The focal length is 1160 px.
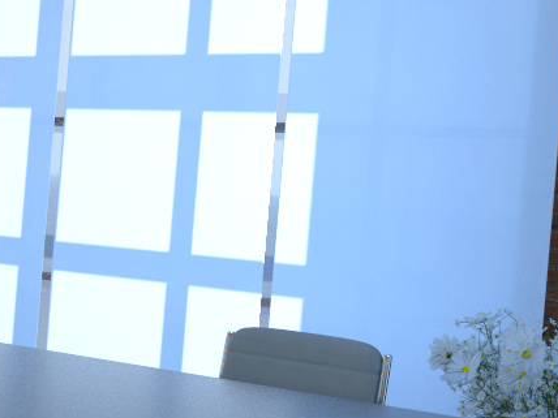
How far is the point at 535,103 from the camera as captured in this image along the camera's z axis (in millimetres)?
4176

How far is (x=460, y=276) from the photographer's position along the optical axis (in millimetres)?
4302

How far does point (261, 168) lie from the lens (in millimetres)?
4876

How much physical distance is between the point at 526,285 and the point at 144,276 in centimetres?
184

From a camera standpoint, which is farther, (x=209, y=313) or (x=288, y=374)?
(x=209, y=313)

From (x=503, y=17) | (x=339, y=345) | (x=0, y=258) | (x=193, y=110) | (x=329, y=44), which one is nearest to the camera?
(x=339, y=345)

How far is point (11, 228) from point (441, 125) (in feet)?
7.71

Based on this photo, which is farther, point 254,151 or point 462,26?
point 254,151

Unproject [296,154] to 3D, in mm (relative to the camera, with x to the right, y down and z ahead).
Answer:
(75, -224, 4779)

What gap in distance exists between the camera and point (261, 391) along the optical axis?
8.93ft

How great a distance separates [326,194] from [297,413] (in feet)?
7.61

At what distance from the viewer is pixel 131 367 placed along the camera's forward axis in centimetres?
300

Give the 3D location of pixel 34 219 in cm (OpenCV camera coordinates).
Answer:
(-115, 5, 563)

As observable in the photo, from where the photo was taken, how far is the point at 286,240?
4.78 metres

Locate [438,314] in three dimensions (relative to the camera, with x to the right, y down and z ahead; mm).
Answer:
(606, 401, 4346)

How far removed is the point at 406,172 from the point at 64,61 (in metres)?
2.59

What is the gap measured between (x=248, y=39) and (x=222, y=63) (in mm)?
162

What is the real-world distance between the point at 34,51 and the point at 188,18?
942 millimetres

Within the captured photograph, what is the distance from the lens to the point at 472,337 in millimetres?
1534

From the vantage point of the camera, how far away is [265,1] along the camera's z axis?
16.2ft

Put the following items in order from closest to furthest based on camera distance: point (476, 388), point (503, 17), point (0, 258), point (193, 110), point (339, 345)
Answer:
1. point (476, 388)
2. point (339, 345)
3. point (503, 17)
4. point (193, 110)
5. point (0, 258)

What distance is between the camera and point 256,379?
3160 millimetres

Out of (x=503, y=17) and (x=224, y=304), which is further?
(x=224, y=304)
